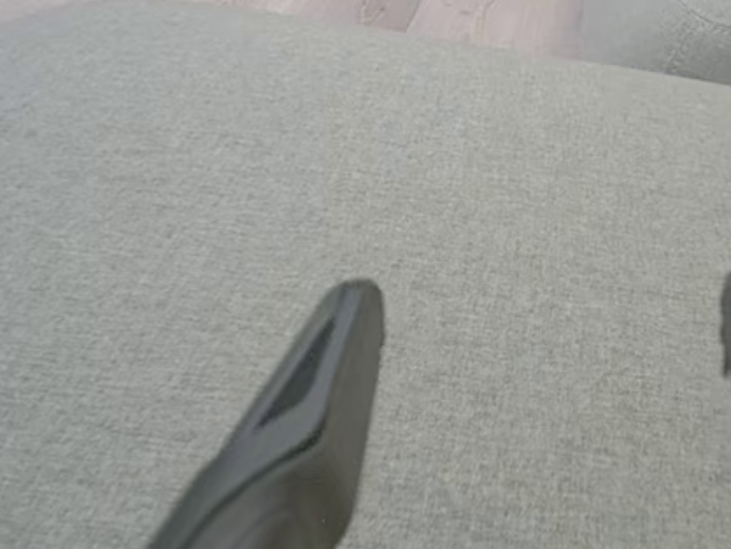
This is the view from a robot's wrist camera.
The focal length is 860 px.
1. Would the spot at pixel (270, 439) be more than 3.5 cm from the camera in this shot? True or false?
True.
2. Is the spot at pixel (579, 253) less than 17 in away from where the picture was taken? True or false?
True.
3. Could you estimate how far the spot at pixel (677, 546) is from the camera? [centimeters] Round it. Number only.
20
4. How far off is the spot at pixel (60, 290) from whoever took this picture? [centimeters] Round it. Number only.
28
